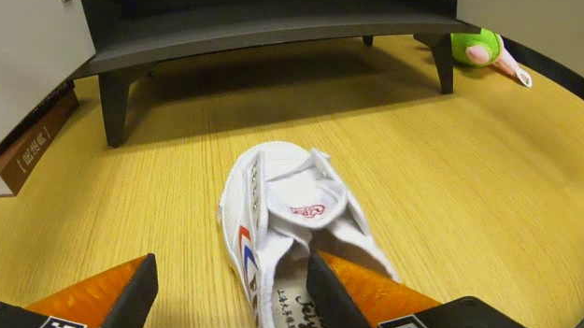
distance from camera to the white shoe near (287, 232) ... 15 cm
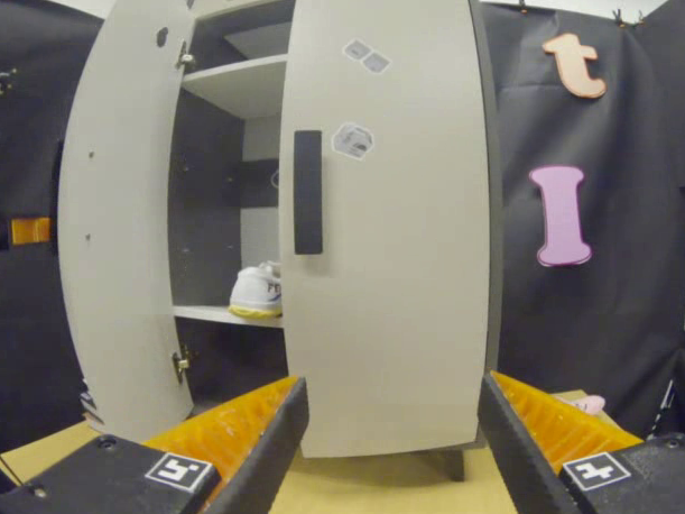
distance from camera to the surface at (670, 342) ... 76 cm
